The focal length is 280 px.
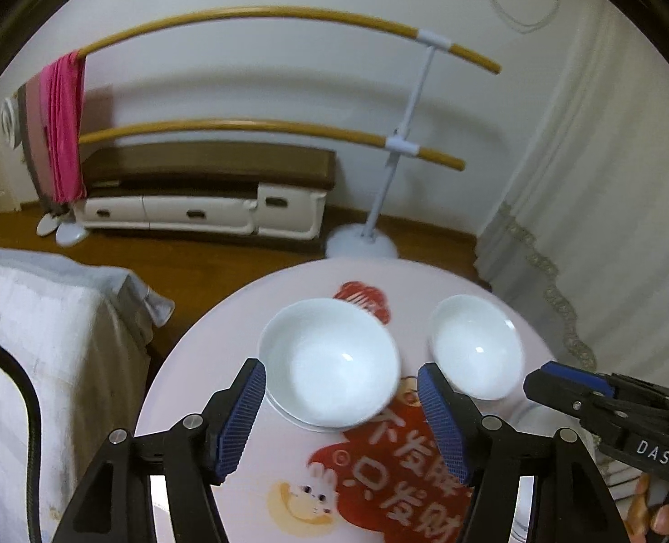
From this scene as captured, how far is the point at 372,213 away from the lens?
1362 mm

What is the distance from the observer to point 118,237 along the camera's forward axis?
1.32 metres

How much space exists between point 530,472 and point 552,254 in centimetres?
135.9

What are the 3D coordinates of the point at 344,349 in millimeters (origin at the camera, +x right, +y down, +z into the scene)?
(11, 86, 310)

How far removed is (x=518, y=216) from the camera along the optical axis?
125.8 cm

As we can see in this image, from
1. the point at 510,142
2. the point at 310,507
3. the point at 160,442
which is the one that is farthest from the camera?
the point at 510,142

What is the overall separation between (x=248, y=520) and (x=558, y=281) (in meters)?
1.35

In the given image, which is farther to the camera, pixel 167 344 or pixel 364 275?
pixel 167 344

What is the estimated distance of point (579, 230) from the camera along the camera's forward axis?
2.858ft

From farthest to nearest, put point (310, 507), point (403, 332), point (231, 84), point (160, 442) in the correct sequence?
point (231, 84), point (403, 332), point (310, 507), point (160, 442)

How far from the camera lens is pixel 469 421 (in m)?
0.07

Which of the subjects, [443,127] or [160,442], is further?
[443,127]

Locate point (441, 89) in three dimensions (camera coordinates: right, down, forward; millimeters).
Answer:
(516, -929, 1151)

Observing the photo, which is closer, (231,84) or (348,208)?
(231,84)

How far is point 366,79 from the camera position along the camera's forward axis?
3.720ft

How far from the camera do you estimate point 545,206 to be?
3.519 ft

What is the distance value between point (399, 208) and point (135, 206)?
59.80 inches

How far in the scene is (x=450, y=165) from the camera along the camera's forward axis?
1084mm

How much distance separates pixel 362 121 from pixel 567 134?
3.334ft

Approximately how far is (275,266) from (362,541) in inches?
49.62

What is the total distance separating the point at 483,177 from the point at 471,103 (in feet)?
1.58

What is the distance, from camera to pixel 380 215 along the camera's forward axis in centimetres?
174.7

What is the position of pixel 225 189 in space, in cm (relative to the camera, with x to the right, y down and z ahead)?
(-50.8, -38.8, 123.5)
